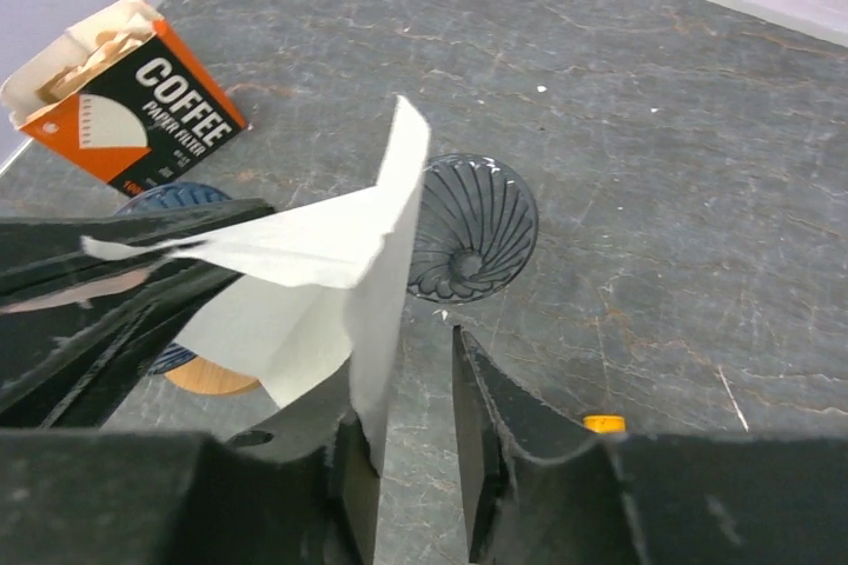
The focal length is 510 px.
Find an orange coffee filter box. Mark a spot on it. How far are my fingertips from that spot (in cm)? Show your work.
Where the fingertips would meet: at (419, 341), depth ≈ 15.0 cm
Orange coffee filter box: at (117, 99), depth ≈ 41.4 cm
Ahead = object depth − fingertip depth = 41.4 − 15.0 = 26.4 cm
Right of the fingertips ≈ -25.1 cm
Down from the fingertips ≈ -16.8 cm
Total distance = √(ahead² + right² + down²) = √(26.4² + (-25.1)² + (-16.8)²) = 40.1 cm
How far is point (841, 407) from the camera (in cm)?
33.4
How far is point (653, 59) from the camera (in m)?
0.445
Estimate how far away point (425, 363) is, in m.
0.400
